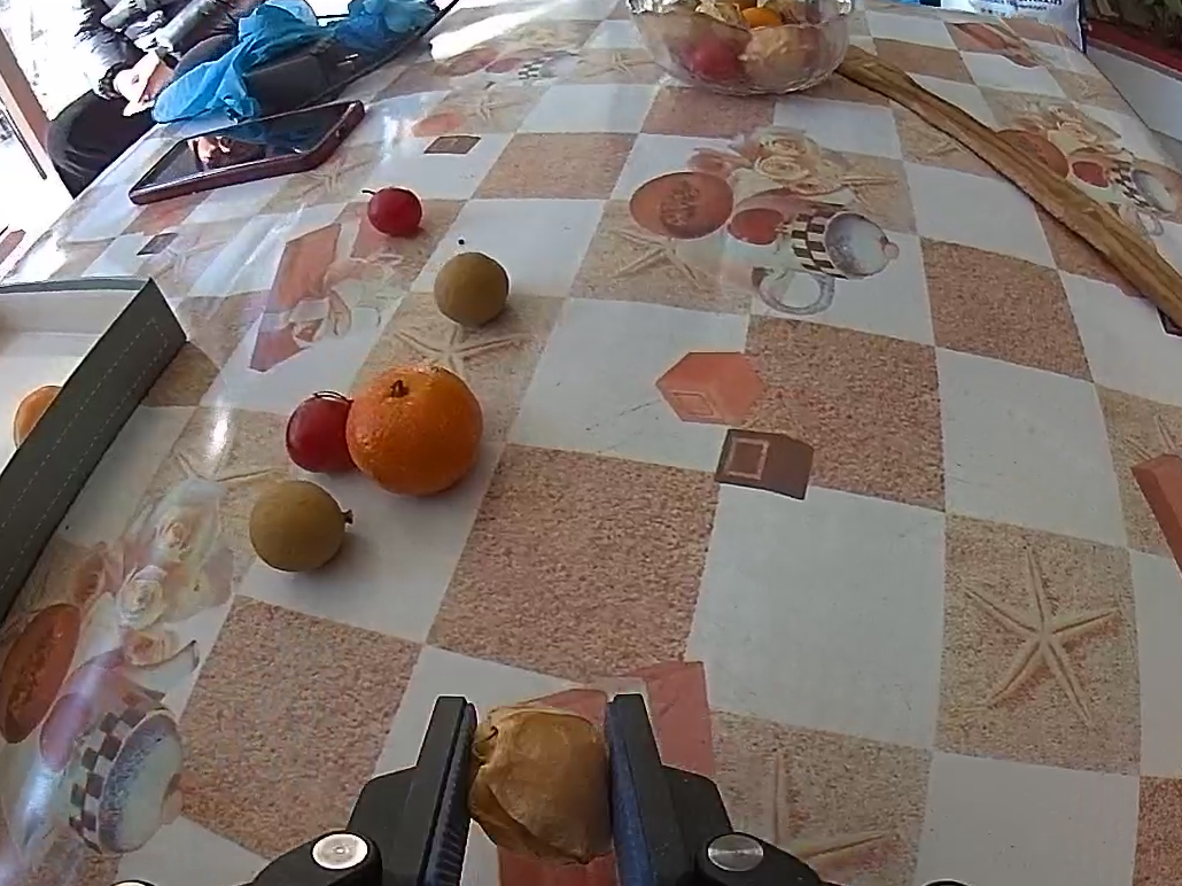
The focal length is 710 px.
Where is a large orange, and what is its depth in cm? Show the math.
Pixel: (415, 421)
Edge pixels: (347, 430), (481, 430)
Apparent span = 481 - 347 = 134 px
True span: about 3.6 cm
Depth = focal length * true span / apparent span = 710 * 3.6 / 134 = 19.1 cm
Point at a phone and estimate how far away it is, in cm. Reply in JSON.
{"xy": [288, 141], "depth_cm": 36.0}
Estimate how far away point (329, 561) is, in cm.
19.5
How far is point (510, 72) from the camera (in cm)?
36.8
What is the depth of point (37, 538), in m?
0.219
